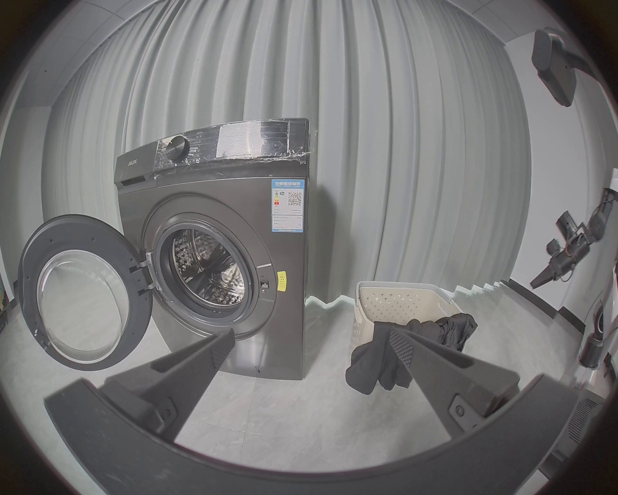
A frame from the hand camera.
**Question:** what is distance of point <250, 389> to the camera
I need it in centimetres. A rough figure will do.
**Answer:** 51 cm

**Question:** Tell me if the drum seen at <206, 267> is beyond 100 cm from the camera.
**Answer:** no

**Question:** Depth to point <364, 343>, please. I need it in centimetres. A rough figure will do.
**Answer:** 47 cm

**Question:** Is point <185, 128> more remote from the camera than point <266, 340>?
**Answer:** yes

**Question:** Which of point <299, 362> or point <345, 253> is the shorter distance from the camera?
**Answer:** point <299, 362>

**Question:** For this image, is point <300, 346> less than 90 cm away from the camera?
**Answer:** yes

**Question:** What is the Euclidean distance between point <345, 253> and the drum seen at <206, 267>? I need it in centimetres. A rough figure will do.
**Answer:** 77 cm

